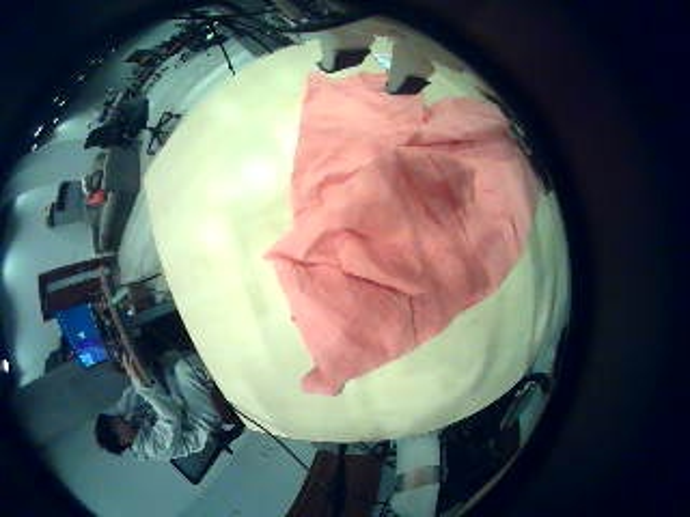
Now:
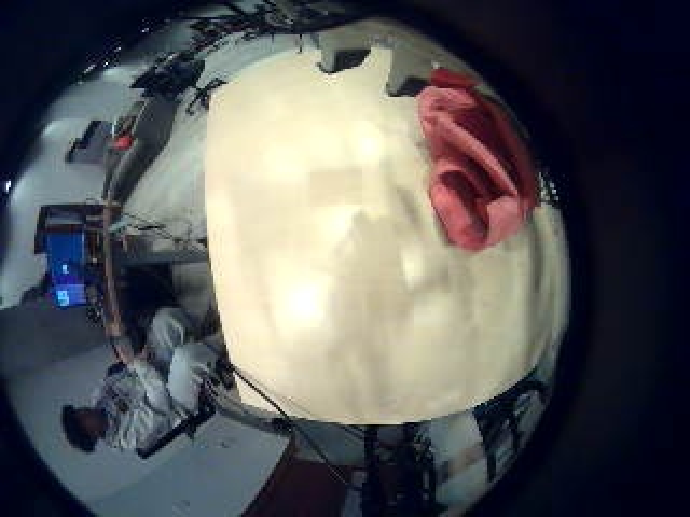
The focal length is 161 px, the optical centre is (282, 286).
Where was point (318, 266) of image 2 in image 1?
[256, 356]
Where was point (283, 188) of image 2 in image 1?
[217, 300]
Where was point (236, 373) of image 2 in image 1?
[233, 409]
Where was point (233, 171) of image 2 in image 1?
[182, 280]
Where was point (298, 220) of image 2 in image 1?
[234, 326]
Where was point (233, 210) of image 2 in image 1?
[194, 312]
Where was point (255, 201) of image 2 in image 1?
[204, 308]
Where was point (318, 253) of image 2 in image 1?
[253, 348]
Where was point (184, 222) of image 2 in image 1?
hidden
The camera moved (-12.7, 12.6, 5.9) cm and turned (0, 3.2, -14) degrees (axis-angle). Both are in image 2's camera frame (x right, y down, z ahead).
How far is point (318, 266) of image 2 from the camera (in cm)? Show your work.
In image 1: (256, 356)
Lens distortion: small
Without the rotation = (256, 356) rotated by (0, -3.2, 14) degrees = (230, 347)
Disparity in x = 230 − 318 = -88 px
Pixels from centre = 230 − 282 = -52 px
Depth = (focal length × move right − pixels from centre × move ahead) / disparity = (161 × (-12.7) − (-52) × 5.9) / (-88) = (-2044.7 − (-306.8)) / (-88) = -1737.9 / (-88) = 19.7 cm
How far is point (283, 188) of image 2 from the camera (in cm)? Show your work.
In image 1: (217, 300)
Lens distortion: too large to triangulate
Estimated depth ≈ 19.4 cm
